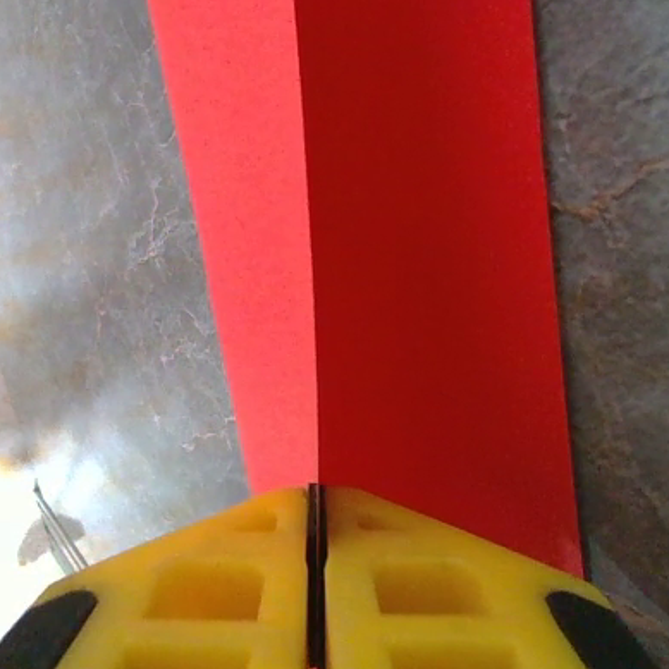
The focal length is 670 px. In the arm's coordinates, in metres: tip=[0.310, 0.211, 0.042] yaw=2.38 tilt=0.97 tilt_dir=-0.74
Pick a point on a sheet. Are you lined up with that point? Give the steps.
Sheet: at (417, 169)
Spot straight below the gripper: (453, 447)
Gap right in the picture ≈ 0.002 m
Gap up in the picture ≈ 0.049 m
Picture right, in the arm's axes = (cos(yaw), sin(yaw)) = (cos(2.38), sin(2.38)) = (-0.724, 0.690)
Picture up, in the arm's axes = (-sin(yaw), cos(yaw)) = (-0.690, -0.724)
Move = gap right × picture right + gap up × picture up = 0.002 × (-0.724, 0.690) + 0.049 × (-0.690, -0.724) = (-0.035, -0.034) m
New position = tip + move = (0.310, 0.211) + (-0.035, -0.034) = (0.275, 0.177) m
Length of the move = √((-0.035)² + (-0.034)²) = 0.049 m
Lined up (within 0.02 m)? 0.049 ≥ 0.02, so no
